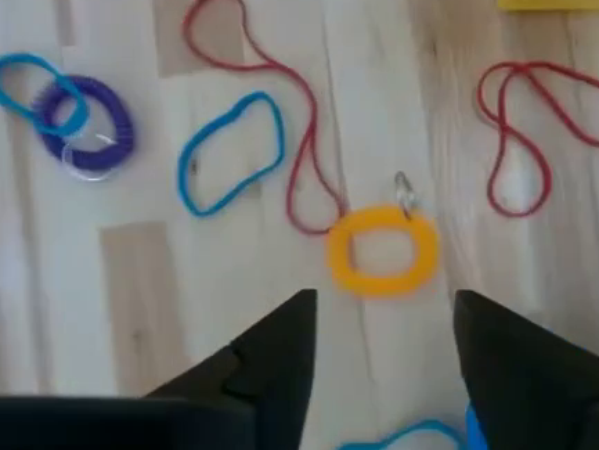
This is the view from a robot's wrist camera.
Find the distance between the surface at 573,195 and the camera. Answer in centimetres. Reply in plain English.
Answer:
In camera coordinates, the surface at 573,195 has a depth of 21.1 cm.
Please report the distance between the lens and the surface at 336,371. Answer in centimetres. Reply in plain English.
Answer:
Relative to the camera, the surface at 336,371 sits at a depth of 22.8 cm.
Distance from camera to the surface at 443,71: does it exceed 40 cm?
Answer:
no
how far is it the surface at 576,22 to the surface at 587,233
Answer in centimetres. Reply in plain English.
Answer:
The segment joining the surface at 576,22 and the surface at 587,233 has a length of 10.6 cm.
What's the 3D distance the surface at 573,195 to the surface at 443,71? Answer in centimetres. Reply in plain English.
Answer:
The distance of the surface at 573,195 from the surface at 443,71 is about 9.0 cm.
